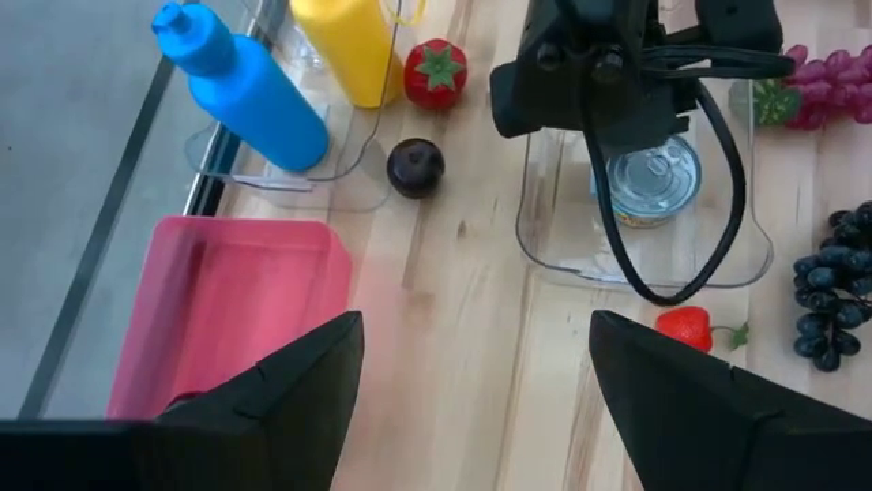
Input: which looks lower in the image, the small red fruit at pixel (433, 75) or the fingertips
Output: The fingertips.
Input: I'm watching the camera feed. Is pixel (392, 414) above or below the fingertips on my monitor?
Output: Below.
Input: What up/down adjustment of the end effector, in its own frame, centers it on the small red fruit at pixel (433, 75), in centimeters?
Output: Up 6.8 cm.
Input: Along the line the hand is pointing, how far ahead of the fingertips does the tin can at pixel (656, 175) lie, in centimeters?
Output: About 28.7 cm.
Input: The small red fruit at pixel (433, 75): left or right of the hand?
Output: Left.
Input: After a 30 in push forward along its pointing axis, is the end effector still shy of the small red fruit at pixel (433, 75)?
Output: No.
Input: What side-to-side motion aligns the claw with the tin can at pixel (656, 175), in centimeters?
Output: Right 17.8 cm.
